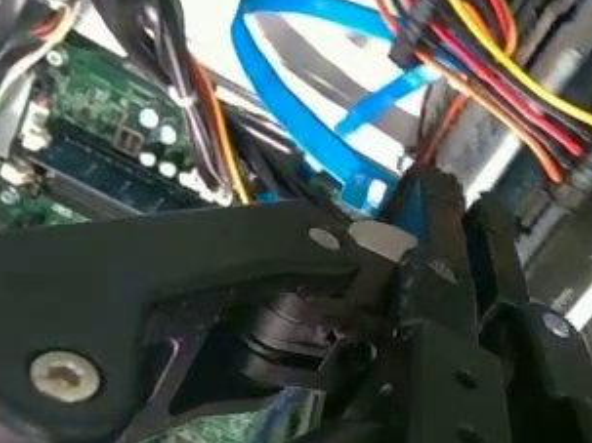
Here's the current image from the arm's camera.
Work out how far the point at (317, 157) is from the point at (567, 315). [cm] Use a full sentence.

The point at (567, 315) lies at a distance from the point at (317, 157) of about 7.8 centimetres.

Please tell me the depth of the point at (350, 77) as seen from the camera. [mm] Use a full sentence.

The distance from the camera to the point at (350, 77) is 332 millimetres.

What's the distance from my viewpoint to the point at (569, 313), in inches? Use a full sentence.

The point at (569, 313) lies at roughly 7.3 inches from the camera.

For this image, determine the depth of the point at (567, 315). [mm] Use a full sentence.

Relative to the camera, the point at (567, 315) sits at a depth of 186 millimetres.

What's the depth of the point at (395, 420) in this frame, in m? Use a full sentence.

The point at (395, 420) has a depth from the camera of 0.082 metres.

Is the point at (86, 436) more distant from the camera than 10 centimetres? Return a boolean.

False

